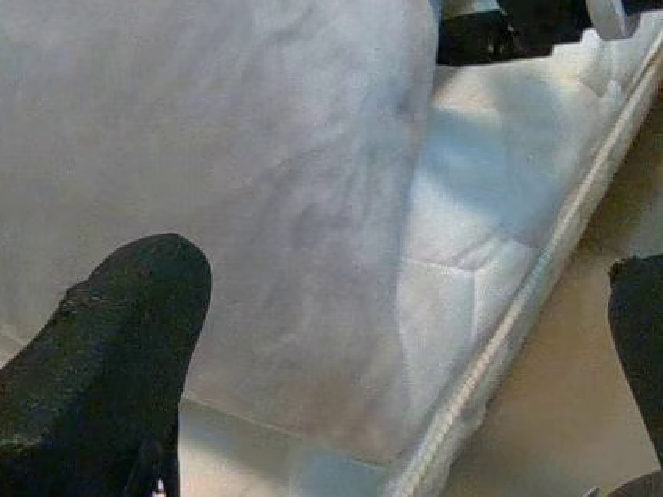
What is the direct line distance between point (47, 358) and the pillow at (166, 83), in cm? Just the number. 13.9
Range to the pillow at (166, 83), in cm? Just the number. 19.2
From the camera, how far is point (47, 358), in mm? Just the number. 68
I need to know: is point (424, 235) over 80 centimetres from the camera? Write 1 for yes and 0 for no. 0
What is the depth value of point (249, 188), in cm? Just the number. 18.8
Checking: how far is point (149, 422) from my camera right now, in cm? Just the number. 7.8
